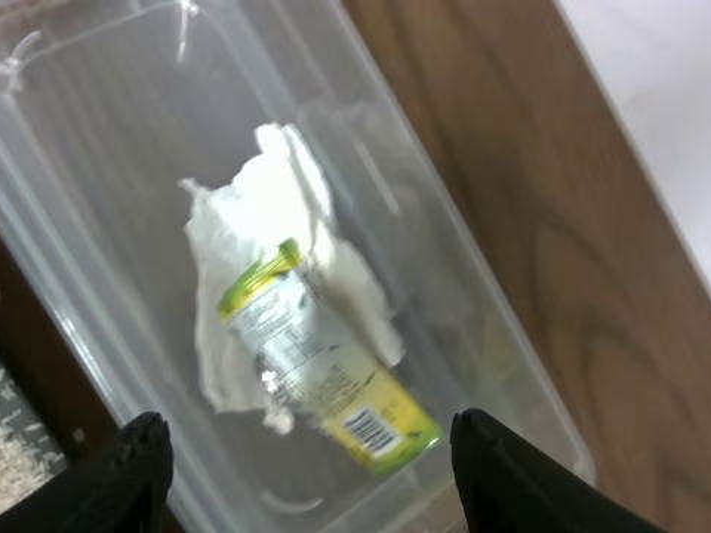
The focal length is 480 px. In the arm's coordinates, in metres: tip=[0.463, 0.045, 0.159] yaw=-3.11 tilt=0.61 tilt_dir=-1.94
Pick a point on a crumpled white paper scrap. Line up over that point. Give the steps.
Crumpled white paper scrap: at (252, 239)
Going straight down, the gripper lands at: (223, 361)
Gap right in the image ≈ 0.011 m
Gap up in the image ≈ 0.060 m
Image right, in the arm's axes = (cos(yaw), sin(yaw)) = (cos(-3.11), sin(-3.11)) = (-1.000, -0.032)
Image up, in the arm's axes = (-sin(yaw), cos(yaw)) = (0.032, -1.000)
Move = gap right * image right + gap up * image up = 0.011 * (-1.000, -0.032) + 0.060 * (0.032, -1.000) = (-0.009, -0.060) m
New position = tip + move = (0.463, 0.045) + (-0.009, -0.060) = (0.454, -0.015) m
Length of the move = sqrt((-0.009)^2 + (-0.060)^2) = 0.061 m
Lined up already (within 0.02 m)? 0.061 >= 0.02, so no
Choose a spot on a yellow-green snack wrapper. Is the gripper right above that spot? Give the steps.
Yellow-green snack wrapper: at (319, 376)
Going straight down, the gripper lands at: (223, 361)
Gap right in the image ≈ 0.042 m
Gap up in the image ≈ -0.005 m
Image right, in the arm's axes = (cos(yaw), sin(yaw)) = (cos(-3.11), sin(-3.11)) = (-1.000, -0.032)
Image up, in the arm's axes = (-sin(yaw), cos(yaw)) = (0.032, -1.000)
Move = gap right * image right + gap up * image up = 0.042 * (-1.000, -0.032) + (-0.005) * (0.032, -1.000) = (-0.042, 0.004) m
New position = tip + move = (0.463, 0.045) + (-0.042, 0.004) = (0.421, 0.049) m
Length of the move = sqrt((-0.042)^2 + 0.004^2) = 0.042 m
Lined up (within 0.02 m)? 0.042 >= 0.02, so no
